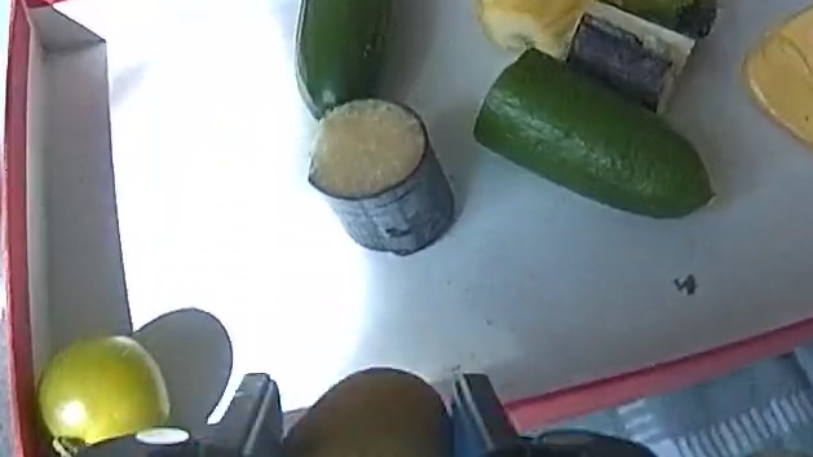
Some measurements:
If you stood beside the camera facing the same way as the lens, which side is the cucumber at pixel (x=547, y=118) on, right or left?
Right
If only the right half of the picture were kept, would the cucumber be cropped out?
No
